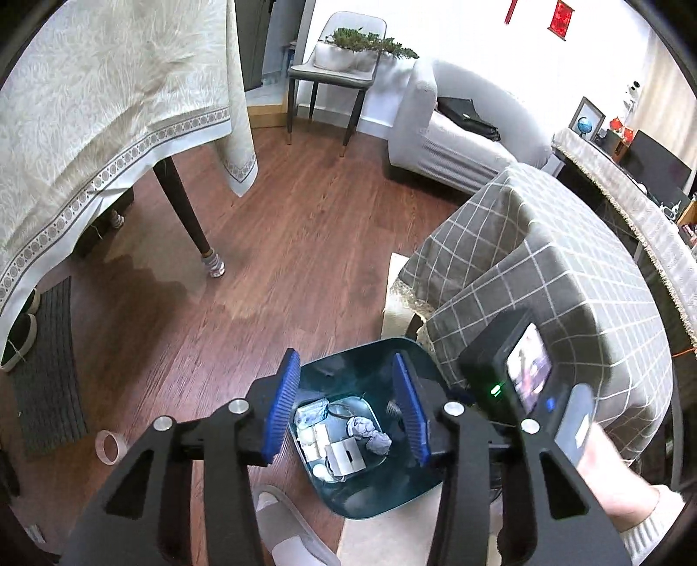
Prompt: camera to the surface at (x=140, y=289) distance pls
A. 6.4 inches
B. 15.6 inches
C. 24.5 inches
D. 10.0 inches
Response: C

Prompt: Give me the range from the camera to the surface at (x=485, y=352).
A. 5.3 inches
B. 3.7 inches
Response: A

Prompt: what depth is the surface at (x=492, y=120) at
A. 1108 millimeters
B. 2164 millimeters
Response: A

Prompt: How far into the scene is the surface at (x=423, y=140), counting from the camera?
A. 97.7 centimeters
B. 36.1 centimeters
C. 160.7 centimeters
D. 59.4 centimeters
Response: A

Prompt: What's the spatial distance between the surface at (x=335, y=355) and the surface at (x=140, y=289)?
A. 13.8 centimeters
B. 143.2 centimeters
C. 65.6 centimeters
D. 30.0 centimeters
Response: C

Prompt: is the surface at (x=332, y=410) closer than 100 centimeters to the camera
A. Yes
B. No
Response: A

